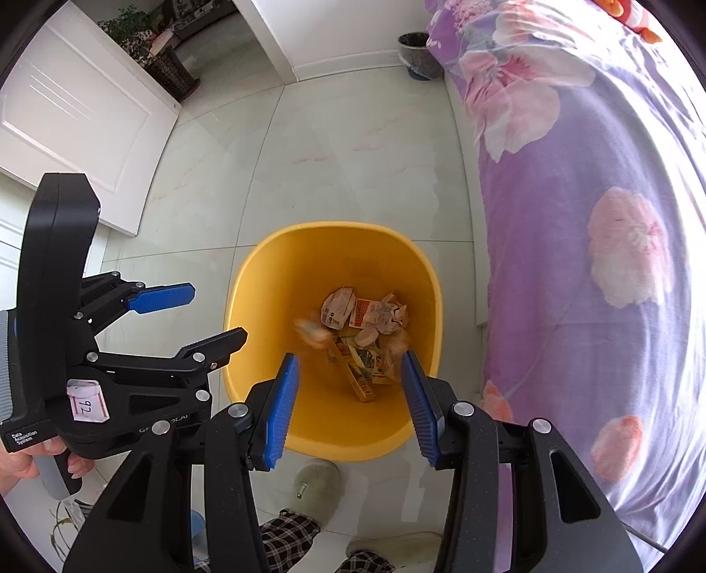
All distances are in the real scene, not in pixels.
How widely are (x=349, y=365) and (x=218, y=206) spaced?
73.8cm

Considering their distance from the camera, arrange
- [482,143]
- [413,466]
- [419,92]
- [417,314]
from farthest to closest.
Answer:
1. [419,92]
2. [413,466]
3. [417,314]
4. [482,143]

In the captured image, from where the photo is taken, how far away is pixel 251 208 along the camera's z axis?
776 millimetres

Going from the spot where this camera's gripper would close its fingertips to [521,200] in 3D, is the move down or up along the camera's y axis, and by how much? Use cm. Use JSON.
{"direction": "up", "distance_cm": 10.6}

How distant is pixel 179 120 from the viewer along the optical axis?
110.1 cm

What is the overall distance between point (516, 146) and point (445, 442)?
225mm

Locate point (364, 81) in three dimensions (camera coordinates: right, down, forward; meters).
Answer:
(0.042, -0.791, 0.804)

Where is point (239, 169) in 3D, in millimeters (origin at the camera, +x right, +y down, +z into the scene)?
(-405, -433, 836)

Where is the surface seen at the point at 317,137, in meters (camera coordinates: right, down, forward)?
(-0.118, -0.502, 0.782)

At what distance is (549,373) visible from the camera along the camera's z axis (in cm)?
13.1

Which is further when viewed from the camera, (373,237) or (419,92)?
(419,92)

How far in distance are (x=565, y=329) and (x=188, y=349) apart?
0.220 meters

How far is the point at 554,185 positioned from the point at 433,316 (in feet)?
0.486

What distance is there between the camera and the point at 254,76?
3.288 ft

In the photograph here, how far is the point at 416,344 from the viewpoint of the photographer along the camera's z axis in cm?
39.2

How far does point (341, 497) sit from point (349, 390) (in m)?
0.378

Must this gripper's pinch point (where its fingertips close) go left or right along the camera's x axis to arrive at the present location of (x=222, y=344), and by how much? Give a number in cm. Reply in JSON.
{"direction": "left", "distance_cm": 8.0}

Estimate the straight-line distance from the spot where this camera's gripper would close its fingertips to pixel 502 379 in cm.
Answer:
12.5

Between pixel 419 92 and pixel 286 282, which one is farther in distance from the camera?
pixel 419 92

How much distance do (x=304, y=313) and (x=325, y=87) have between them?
3.047 ft

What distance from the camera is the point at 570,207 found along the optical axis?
132mm

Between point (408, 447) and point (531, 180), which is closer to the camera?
point (531, 180)

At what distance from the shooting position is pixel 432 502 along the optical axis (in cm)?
48.2

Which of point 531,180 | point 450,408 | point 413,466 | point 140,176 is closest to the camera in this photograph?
point 450,408

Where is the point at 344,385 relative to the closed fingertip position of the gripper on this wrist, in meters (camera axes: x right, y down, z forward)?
(-0.016, 0.121, 0.299)

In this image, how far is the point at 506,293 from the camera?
183mm

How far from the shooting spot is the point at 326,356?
0.464 m
